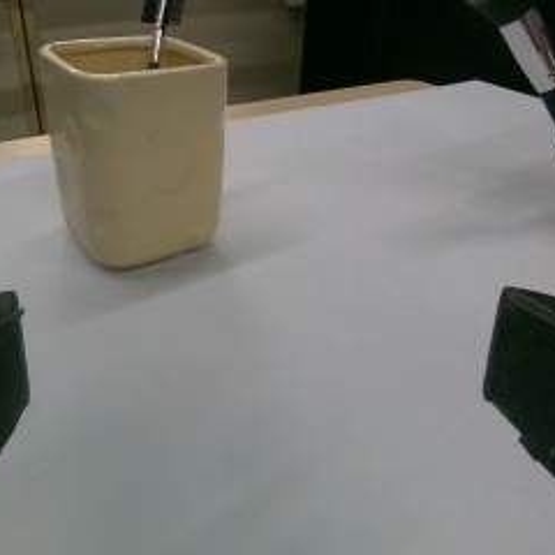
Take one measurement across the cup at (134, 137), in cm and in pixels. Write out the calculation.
Actual size ≈ 13.4 cm
Edge pixels: (134, 38), (134, 264)
Apparent size = 264 − 38 = 226 px
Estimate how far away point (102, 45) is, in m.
0.28
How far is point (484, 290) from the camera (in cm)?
28.3
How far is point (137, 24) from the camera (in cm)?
148.1
